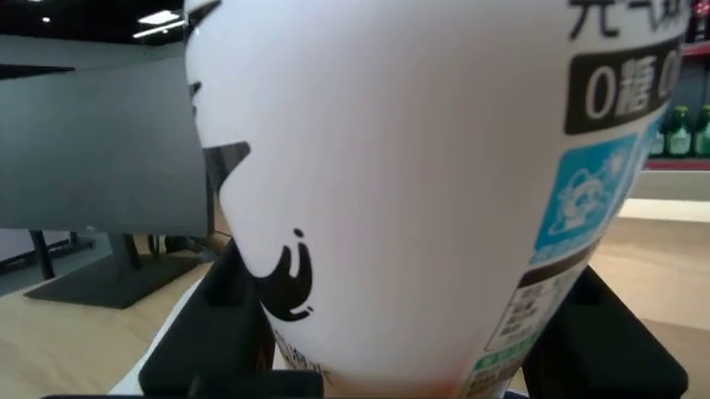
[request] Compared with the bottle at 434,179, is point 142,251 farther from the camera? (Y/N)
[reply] Y
